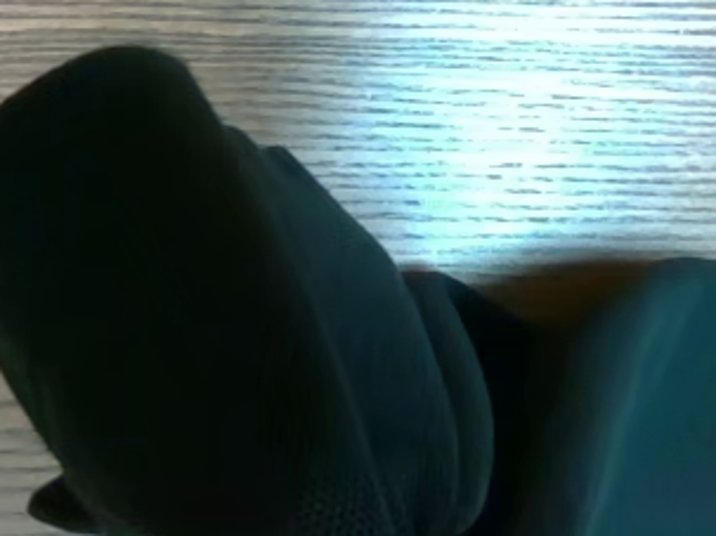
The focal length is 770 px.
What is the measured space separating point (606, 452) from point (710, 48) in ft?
0.44

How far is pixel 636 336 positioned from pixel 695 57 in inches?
3.60

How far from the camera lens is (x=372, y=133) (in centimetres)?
24.2

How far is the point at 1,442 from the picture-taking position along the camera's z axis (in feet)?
0.83

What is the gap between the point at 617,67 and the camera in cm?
24.0

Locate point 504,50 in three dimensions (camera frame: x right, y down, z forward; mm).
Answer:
(46, -68, 239)

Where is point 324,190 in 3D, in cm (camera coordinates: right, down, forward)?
(-1.0, -2.4, 24.3)

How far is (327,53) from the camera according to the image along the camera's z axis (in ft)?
0.78

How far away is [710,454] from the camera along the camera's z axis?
25.5cm

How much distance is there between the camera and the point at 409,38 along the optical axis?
9.37 inches

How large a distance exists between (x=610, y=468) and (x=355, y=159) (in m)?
0.13

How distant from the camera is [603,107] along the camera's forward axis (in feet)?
0.79

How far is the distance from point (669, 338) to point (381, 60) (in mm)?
130

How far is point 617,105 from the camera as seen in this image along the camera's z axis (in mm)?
242

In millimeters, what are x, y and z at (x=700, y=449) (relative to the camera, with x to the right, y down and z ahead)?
(118, 63, 255)

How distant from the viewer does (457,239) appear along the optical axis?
247mm

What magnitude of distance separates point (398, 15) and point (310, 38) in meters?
0.03

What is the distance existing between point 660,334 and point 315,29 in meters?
0.15
